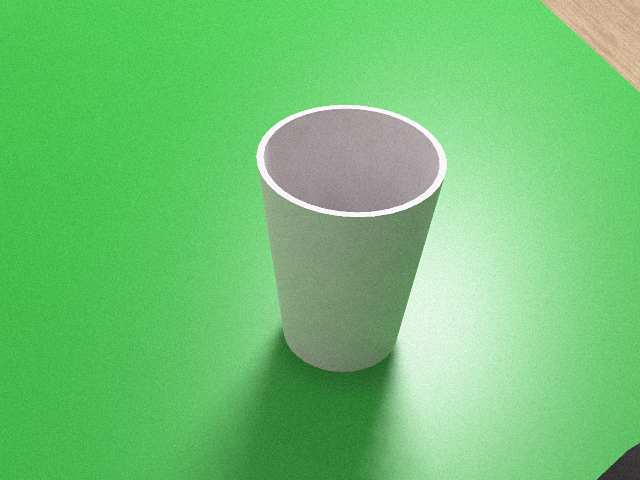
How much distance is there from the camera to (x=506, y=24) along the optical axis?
74.0 centimetres

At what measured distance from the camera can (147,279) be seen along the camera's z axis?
20.23 inches

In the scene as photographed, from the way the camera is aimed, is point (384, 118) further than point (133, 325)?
No

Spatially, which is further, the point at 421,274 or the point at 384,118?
the point at 421,274

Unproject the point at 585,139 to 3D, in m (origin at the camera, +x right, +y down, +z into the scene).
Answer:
(0.170, -0.064, 0.626)

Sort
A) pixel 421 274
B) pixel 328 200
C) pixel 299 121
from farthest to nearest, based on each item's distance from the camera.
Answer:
1. pixel 421 274
2. pixel 328 200
3. pixel 299 121

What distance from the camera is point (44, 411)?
1.461 ft

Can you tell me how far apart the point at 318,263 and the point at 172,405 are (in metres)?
0.101

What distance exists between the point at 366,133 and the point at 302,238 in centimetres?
7.5

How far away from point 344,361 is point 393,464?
57 mm

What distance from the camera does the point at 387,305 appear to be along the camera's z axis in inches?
17.36

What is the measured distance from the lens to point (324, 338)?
1.483ft

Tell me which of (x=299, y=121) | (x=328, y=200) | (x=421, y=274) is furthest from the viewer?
(x=421, y=274)

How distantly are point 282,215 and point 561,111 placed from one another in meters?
0.309

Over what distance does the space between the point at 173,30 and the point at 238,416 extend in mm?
364

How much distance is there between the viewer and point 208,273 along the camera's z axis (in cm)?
51.9

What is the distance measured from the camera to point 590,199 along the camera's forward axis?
57.8 cm

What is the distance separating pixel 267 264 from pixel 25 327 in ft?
0.422

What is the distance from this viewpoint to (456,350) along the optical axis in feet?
1.582

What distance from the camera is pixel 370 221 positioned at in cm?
39.3

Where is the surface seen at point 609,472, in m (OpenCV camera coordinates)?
(0.078, 0.062, 0.262)

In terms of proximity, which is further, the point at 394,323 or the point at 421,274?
the point at 421,274

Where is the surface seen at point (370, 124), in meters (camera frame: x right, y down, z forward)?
(0.023, -0.054, 0.454)
